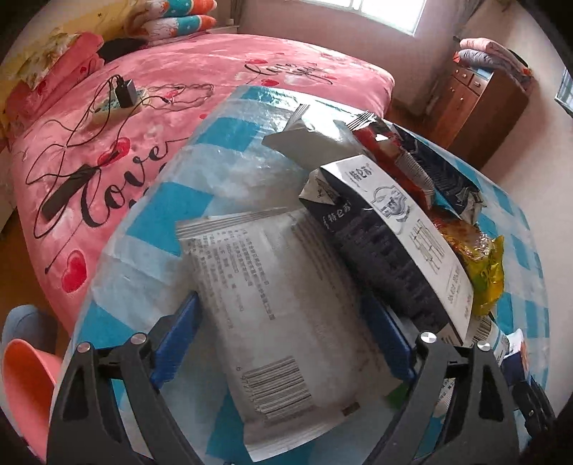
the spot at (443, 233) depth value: 13.1 cm
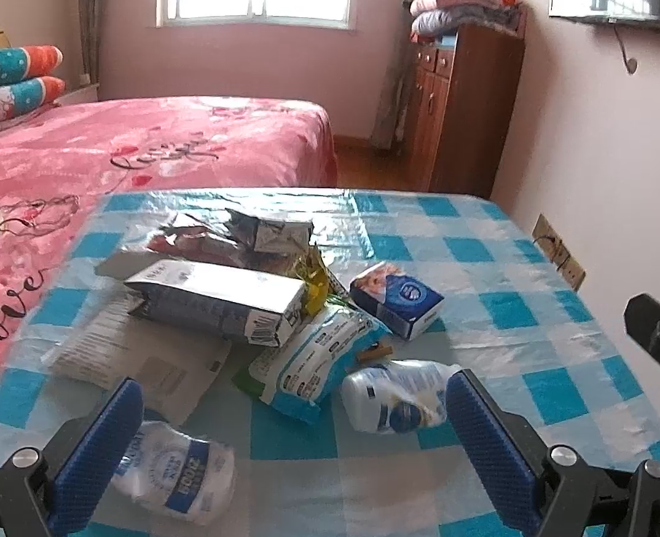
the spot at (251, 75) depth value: 236.2 cm
